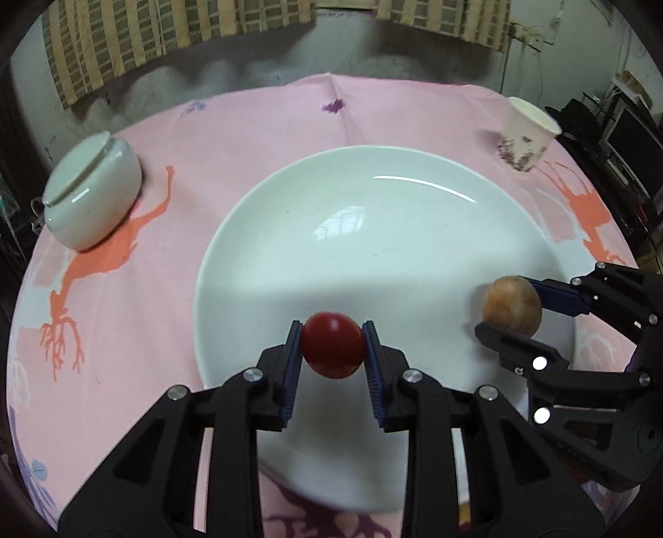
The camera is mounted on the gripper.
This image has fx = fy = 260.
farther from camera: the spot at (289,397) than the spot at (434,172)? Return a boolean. False
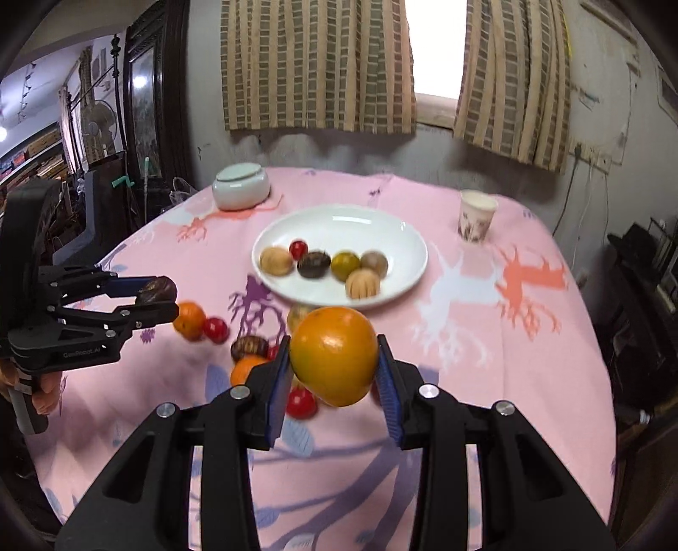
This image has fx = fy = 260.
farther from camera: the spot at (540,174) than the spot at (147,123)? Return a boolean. False
